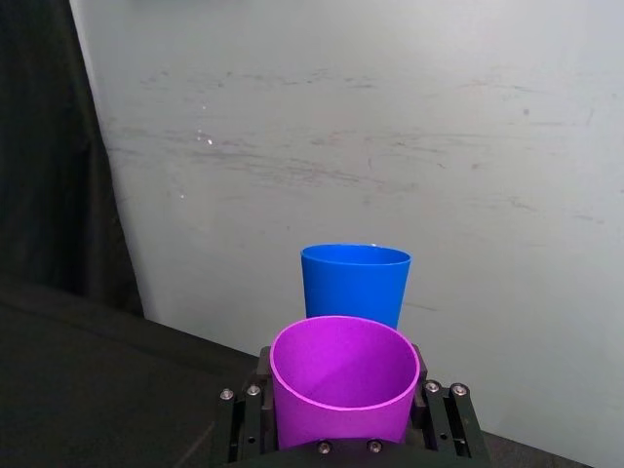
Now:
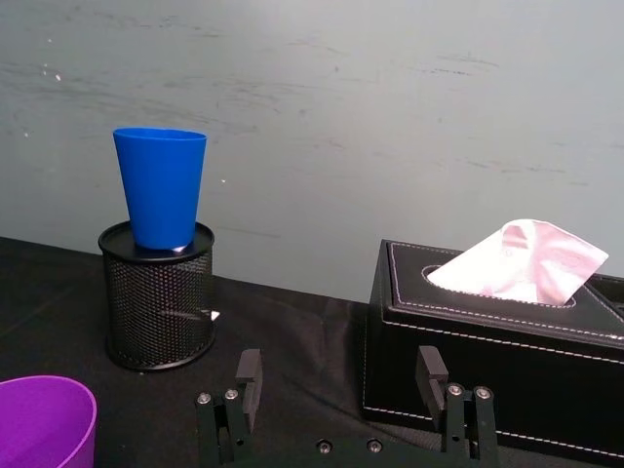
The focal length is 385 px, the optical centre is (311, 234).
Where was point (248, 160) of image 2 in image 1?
[404, 222]
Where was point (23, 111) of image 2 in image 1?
[180, 174]
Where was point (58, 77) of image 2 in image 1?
[209, 141]
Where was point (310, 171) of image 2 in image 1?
[484, 236]
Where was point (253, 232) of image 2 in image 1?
[408, 303]
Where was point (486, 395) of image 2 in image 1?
on the gripper
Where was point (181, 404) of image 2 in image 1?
out of view
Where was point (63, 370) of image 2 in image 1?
out of view
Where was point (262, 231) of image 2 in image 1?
[419, 302]
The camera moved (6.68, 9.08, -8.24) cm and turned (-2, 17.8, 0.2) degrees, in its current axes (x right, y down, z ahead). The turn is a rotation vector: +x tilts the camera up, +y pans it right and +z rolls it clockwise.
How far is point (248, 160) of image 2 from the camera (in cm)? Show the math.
Match in image 1: (404, 222)
Lens distortion: small
Corrected for the turn = (404, 222) rotated by (2, -17.8, -0.2) degrees = (283, 209)
Disparity in y = 209 - 160 = 49 px
Pixels from centre = 209 - 234 = -25 px
Depth = (focal length · move down - pixels from centre · move ahead) / disparity = (385 · 9.08 - (-25) · (-8.24)) / 49 = (3495.8 - 206) / 49 = 3289.8 / 49 = 67.1 cm
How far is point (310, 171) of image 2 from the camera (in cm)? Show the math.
Match in image 1: (484, 236)
Lens distortion: small
Corrected for the turn = (484, 236) rotated by (2, -17.8, -0.2) degrees = (354, 222)
Disparity in y = 222 - 171 = 51 px
Pixels from centre = 222 - 234 = -12 px
Depth = (focal length · move down - pixels from centre · move ahead) / disparity = (385 · 9.08 - (-12) · (-8.24)) / 51 = (3495.8 - 98.88) / 51 = 3396.92 / 51 = 66.6 cm
